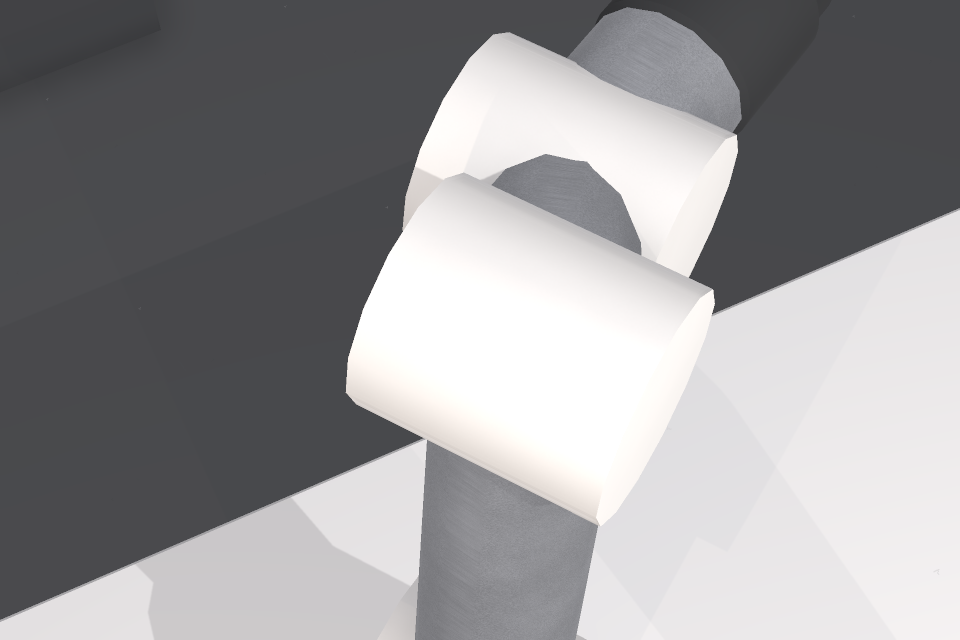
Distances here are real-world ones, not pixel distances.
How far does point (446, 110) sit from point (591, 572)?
1.484 feet

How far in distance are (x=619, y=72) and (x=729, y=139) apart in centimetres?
5.1

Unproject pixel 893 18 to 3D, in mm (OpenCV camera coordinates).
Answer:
(399, -291, 2205)

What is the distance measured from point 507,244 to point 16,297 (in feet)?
4.519

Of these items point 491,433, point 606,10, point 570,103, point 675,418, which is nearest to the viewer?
point 491,433

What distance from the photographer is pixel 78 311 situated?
2081 mm

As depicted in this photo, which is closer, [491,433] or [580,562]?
[491,433]

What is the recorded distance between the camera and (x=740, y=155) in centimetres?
214.1

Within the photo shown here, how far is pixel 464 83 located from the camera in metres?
0.862

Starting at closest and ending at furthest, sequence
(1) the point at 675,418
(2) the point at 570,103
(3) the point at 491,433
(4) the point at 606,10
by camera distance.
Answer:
(3) the point at 491,433
(2) the point at 570,103
(4) the point at 606,10
(1) the point at 675,418

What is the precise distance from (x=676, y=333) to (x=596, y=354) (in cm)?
2.8

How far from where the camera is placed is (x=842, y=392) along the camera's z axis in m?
1.294

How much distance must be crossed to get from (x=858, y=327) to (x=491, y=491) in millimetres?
527

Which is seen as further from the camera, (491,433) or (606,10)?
(606,10)

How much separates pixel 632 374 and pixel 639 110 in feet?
0.470

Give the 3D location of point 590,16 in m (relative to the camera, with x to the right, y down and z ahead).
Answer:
(0.107, -0.294, 2.212)

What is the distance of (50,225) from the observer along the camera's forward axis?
2121mm

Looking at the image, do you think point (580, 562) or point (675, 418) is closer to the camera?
point (580, 562)

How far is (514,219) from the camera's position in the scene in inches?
31.18

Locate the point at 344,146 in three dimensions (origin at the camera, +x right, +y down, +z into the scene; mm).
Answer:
(-128, -164, 2153)

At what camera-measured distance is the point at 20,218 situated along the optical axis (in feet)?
6.970

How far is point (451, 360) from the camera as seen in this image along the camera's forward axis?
77.4 cm

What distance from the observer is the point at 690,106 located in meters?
0.885
